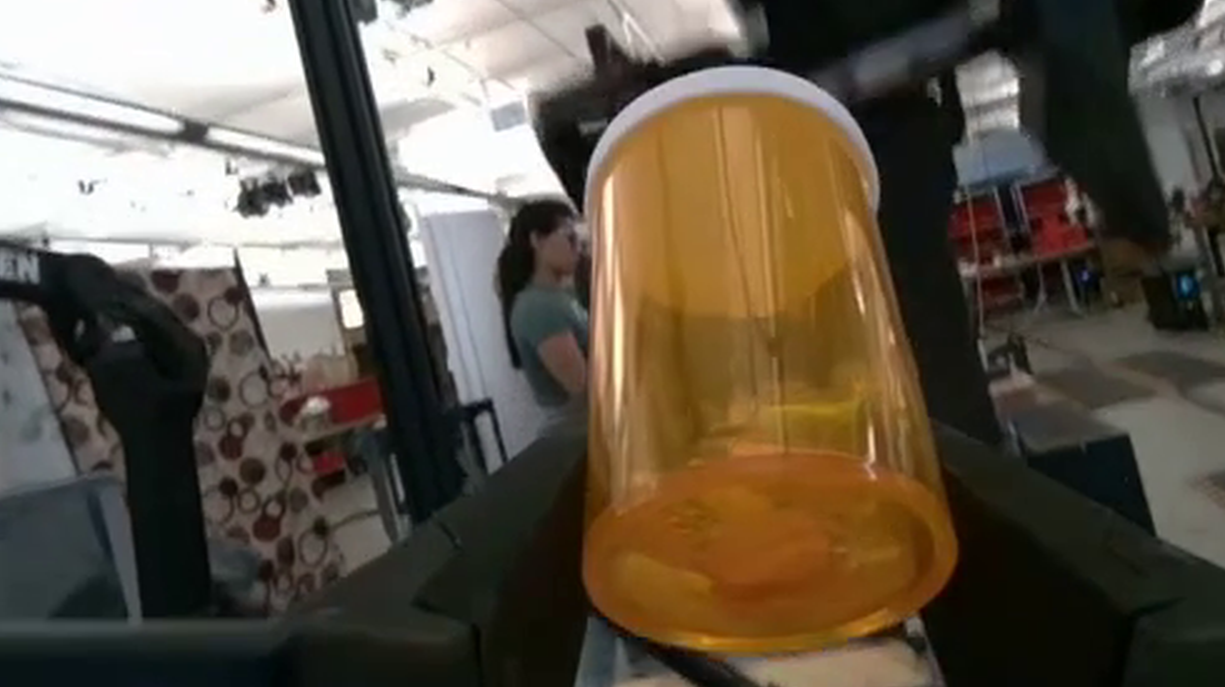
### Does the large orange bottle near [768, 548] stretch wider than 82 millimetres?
no

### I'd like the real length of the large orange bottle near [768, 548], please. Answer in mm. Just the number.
78

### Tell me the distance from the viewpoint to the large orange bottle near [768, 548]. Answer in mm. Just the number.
89

